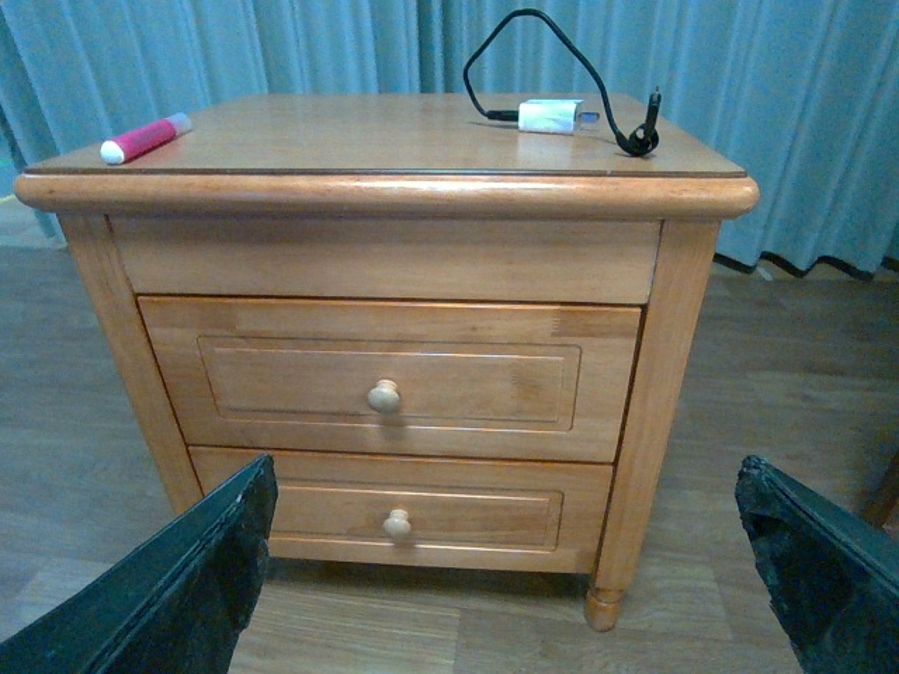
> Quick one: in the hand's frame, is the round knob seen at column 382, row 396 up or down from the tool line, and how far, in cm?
Move 17.6 centimeters down.
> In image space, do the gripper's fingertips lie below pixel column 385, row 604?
No.
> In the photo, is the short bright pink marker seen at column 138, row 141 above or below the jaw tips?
In the photo, the short bright pink marker seen at column 138, row 141 is above the jaw tips.
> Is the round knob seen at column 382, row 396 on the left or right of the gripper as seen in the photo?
left
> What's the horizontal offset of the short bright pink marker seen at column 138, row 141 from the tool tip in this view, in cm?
23.2 centimeters to the left or so.
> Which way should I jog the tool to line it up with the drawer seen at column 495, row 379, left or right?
Hmm, right.
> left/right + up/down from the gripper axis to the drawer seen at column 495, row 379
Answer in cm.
Move 2.5 centimeters to the right and 16.9 centimeters down.
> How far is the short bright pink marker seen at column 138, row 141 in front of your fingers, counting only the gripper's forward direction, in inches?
Looks like 13.3 inches.
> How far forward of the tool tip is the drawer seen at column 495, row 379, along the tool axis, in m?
0.282 meters along the approach axis.
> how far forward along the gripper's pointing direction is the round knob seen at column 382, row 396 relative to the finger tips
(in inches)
About 10.6 inches, forward only.
